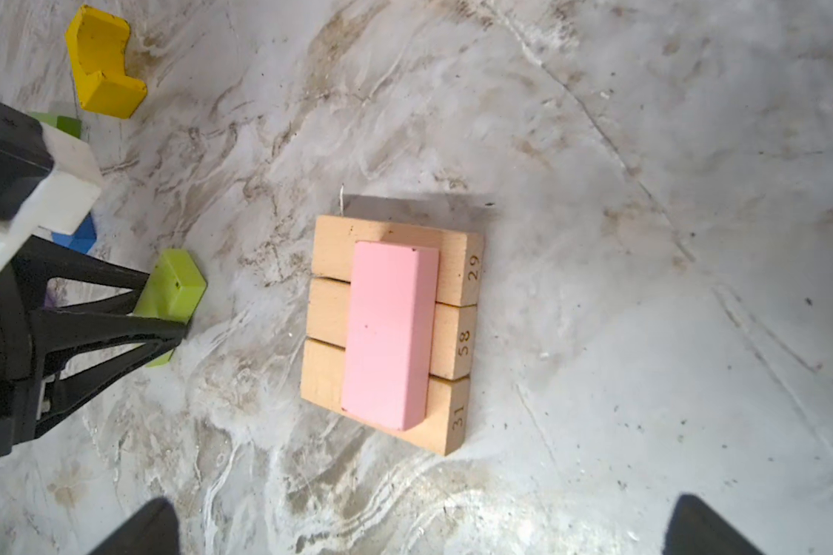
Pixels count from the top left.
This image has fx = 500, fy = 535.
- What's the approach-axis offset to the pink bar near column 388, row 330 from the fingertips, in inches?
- 3.2 inches.
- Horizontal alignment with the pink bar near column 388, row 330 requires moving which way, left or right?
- Left.
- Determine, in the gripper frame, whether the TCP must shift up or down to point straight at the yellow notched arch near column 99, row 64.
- Up.
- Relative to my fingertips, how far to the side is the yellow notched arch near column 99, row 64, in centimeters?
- Left: 20.6 centimeters.
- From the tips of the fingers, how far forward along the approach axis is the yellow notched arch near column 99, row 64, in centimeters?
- 27.6 centimeters.
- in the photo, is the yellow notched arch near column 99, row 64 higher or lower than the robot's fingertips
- Higher.
